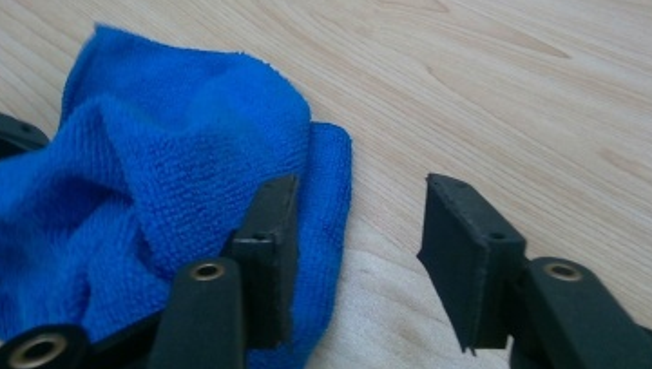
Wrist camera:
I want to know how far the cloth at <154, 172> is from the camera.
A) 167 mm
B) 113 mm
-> B
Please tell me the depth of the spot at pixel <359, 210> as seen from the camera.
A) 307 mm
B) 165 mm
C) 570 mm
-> B
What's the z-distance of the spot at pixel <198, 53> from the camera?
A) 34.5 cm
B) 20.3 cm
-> B
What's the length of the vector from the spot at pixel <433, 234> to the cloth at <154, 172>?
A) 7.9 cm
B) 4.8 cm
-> A
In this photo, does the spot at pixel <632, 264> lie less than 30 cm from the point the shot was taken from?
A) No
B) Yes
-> B
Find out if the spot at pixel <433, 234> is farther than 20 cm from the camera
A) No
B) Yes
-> A
